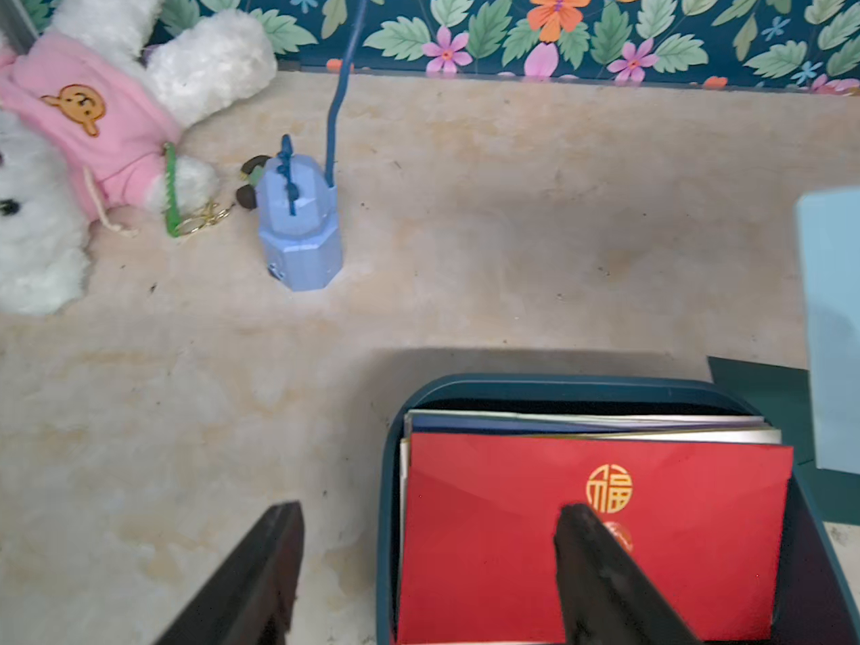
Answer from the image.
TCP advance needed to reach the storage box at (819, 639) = 55 mm
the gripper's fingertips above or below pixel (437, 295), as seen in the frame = below
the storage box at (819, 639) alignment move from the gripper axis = right 183 mm / down 158 mm
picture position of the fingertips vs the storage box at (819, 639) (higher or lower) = higher
